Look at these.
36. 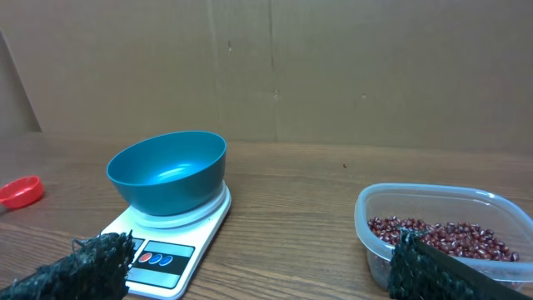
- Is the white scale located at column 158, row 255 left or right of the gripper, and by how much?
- 5.0 inches left.
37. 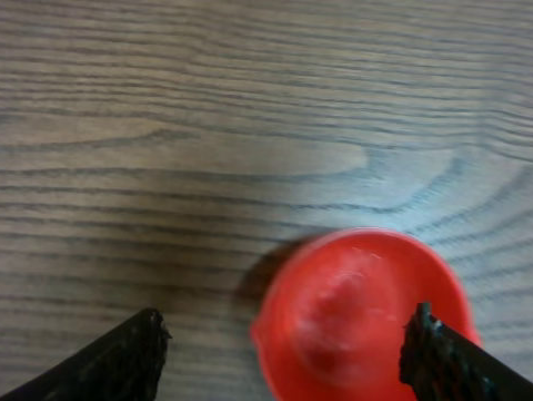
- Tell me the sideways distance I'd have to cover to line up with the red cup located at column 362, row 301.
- It's 1.1 inches right.
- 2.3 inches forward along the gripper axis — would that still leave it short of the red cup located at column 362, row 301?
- no
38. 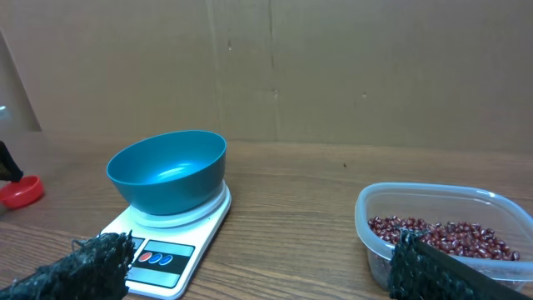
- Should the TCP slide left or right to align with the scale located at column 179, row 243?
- Left for the scale located at column 179, row 243.
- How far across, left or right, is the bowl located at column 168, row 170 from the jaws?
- Estimate: 6.5 inches left.
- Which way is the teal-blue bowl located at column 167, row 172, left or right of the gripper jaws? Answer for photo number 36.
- Left, I think.
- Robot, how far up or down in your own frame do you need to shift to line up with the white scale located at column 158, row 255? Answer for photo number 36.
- Estimate: 7.1 inches down.
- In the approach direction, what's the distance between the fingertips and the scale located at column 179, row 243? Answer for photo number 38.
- I'd say 7.3 inches.
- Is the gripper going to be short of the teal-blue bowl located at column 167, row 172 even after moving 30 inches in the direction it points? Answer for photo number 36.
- no
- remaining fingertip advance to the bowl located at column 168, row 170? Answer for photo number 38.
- Around 12.9 inches to go.
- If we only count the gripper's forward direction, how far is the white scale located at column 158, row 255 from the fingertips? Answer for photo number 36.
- 6.6 inches ahead.
